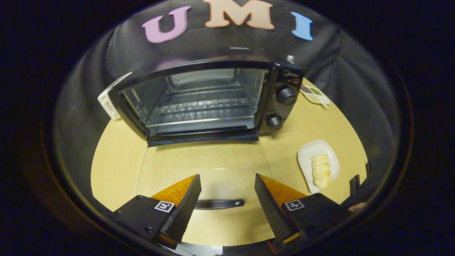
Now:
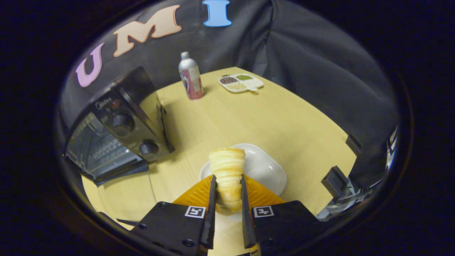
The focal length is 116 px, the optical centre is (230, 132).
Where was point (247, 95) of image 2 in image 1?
[319, 108]
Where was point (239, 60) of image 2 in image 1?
[308, 72]
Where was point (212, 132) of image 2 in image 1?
[301, 126]
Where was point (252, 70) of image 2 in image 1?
[314, 85]
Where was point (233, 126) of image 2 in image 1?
[314, 127]
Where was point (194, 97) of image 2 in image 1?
hidden
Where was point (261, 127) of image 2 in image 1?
[328, 134]
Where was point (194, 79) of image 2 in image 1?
hidden
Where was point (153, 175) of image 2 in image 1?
[251, 145]
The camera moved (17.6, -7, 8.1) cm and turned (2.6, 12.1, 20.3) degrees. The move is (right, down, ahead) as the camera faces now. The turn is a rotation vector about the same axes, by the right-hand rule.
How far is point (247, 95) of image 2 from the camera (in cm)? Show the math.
In image 1: (319, 108)
Lens distortion: too large to triangulate
Depth ≈ 36.5 cm
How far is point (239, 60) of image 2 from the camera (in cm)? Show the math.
In image 1: (308, 72)
Lens distortion: too large to triangulate
Depth ≈ 60.7 cm
